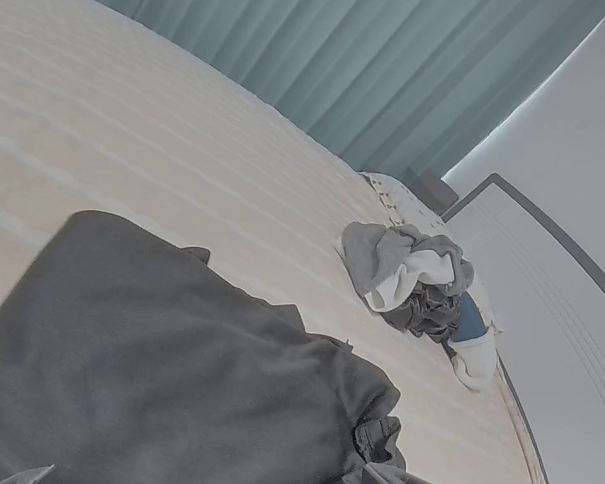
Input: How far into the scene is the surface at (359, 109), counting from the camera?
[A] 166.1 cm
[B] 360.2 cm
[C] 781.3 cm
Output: [A] 166.1 cm
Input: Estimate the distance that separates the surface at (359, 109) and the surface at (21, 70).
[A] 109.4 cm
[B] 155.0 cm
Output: [B] 155.0 cm
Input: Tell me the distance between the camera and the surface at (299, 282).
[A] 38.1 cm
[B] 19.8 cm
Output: [A] 38.1 cm
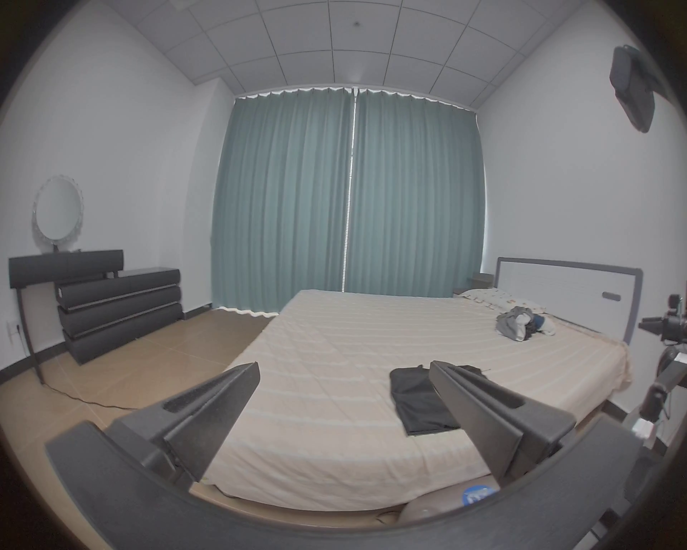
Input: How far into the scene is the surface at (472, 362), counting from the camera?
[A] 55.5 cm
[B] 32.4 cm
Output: [A] 55.5 cm
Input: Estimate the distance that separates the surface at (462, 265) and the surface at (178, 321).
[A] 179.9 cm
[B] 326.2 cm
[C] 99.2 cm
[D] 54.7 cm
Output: [B] 326.2 cm
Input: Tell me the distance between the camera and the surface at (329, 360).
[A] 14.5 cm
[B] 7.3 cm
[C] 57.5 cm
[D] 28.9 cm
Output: [C] 57.5 cm
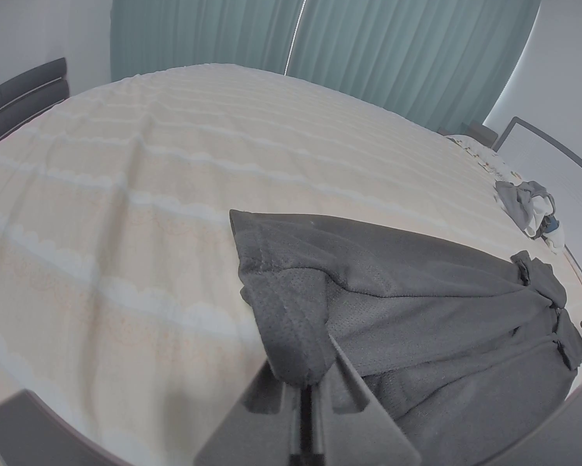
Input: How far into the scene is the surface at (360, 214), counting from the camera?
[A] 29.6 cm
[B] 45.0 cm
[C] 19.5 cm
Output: [C] 19.5 cm
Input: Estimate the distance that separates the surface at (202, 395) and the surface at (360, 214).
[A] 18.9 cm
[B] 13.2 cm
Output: [A] 18.9 cm
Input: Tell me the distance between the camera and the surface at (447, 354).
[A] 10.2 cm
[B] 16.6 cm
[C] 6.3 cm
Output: [A] 10.2 cm
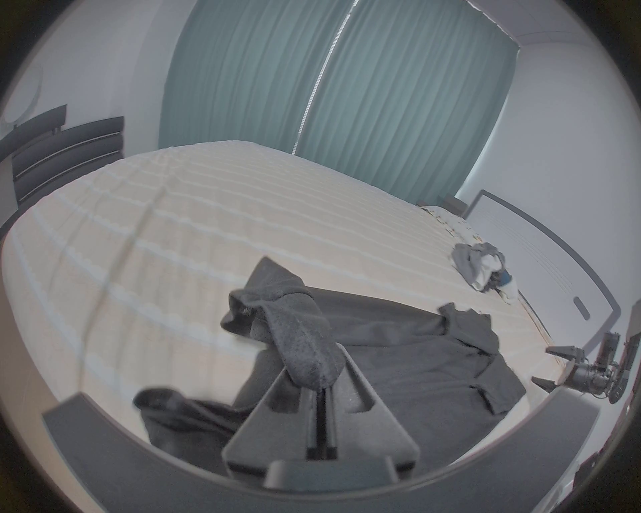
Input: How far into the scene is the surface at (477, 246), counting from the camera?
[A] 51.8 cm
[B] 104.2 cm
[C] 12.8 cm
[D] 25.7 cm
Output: [A] 51.8 cm
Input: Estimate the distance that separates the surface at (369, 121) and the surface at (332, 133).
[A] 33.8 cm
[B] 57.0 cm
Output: [A] 33.8 cm
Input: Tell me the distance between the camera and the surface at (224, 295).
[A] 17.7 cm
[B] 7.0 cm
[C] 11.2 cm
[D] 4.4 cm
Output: [A] 17.7 cm
